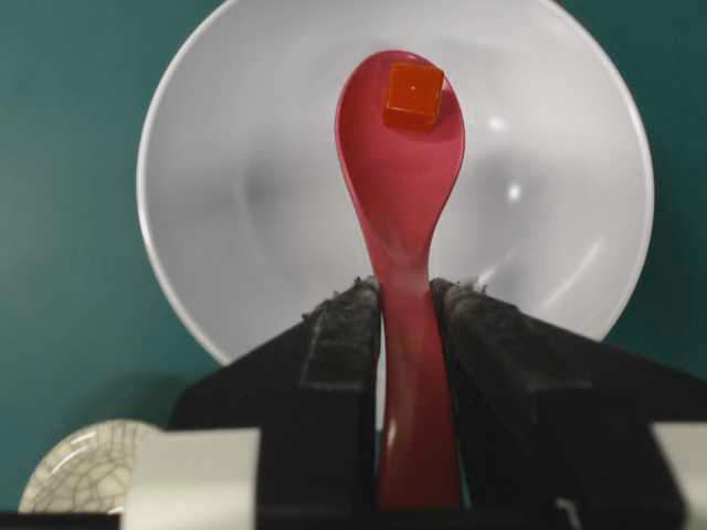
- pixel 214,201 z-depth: 24 cm.
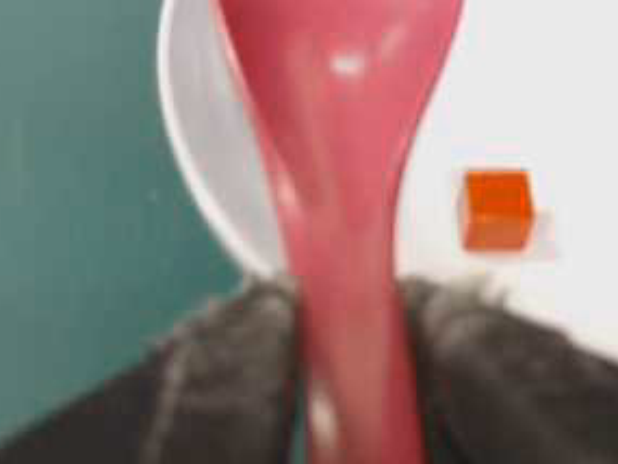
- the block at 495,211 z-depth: 33 cm.
